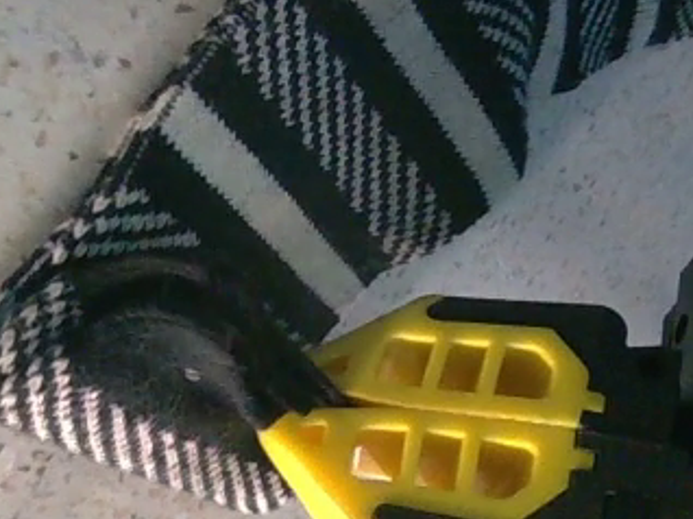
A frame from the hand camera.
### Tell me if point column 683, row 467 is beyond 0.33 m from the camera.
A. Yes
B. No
B

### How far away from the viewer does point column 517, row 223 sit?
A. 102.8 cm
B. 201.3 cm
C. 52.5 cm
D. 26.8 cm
D

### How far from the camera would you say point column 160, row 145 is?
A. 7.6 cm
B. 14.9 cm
B

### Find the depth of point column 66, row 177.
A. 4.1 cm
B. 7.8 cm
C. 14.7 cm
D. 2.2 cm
C

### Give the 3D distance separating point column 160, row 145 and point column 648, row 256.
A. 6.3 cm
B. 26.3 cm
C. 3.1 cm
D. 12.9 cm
B

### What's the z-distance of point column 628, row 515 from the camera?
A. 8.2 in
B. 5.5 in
B

